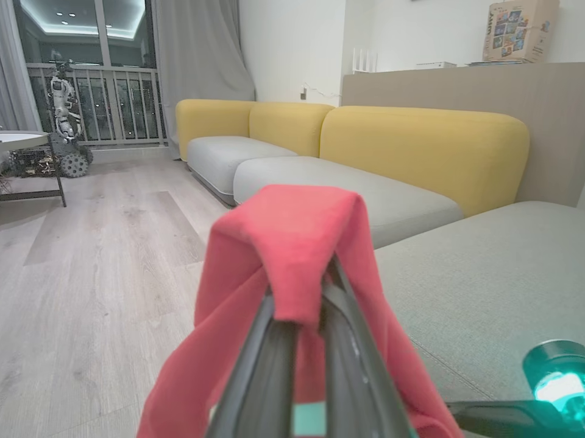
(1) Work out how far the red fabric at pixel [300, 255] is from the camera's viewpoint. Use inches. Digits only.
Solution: 3.3
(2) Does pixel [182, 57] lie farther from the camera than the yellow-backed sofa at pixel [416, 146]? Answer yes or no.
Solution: Yes
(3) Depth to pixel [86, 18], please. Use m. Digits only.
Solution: 2.925
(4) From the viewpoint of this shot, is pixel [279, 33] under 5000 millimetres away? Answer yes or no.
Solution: Yes
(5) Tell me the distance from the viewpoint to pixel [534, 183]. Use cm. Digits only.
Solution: 112.7
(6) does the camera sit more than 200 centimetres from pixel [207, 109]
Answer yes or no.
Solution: Yes
